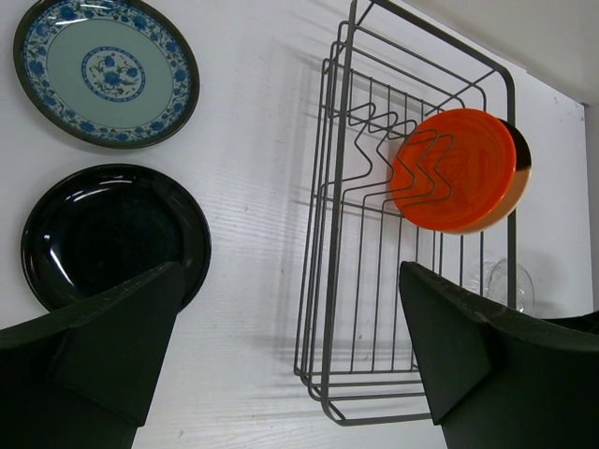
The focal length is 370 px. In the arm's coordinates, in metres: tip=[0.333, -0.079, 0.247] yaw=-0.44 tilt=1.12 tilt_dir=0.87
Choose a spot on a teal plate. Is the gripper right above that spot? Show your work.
Teal plate: pixel (106, 72)
Spot straight below the gripper: (183, 282)
Offset right in the image ≈ -0.081 m
Offset up in the image ≈ 0.193 m
Image right, in the arm's axes = (cos(yaw), sin(yaw)) = (cos(-0.44), sin(-0.44)) = (0.905, -0.426)
Image up, in the arm's axes = (-sin(yaw), cos(yaw)) = (0.426, 0.905)
Move = offset right × image right + offset up × image up = -0.081 × (0.905, -0.426) + 0.193 × (0.426, 0.905) = (0.009, 0.209) m
Goal = tip + move = (0.333, -0.079) + (0.009, 0.209) = (0.342, 0.130) m
Length of the move = √(0.009² + 0.209²) = 0.209 m
Lined up (within 0.02 m)? 0.209 ≥ 0.02, so no
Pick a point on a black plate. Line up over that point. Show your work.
Black plate: pixel (114, 234)
Spot straight below the gripper: (183, 282)
Offset right in the image ≈ -0.063 m
Offset up in the image ≈ 0.042 m
Image right, in the arm's axes = (cos(yaw), sin(yaw)) = (cos(-0.44), sin(-0.44)) = (0.905, -0.426)
Image up, in the arm's axes = (-sin(yaw), cos(yaw)) = (0.426, 0.905)
Move = offset right × image right + offset up × image up = -0.063 × (0.905, -0.426) + 0.042 × (0.426, 0.905) = (-0.039, 0.065) m
Goal = tip + move = (0.333, -0.079) + (-0.039, 0.065) = (0.294, -0.014) m
Length of the move = √((-0.039)² + 0.065²) = 0.076 m
Lined up to begin with (within 0.02 m)? 0.076 ≥ 0.02, so no
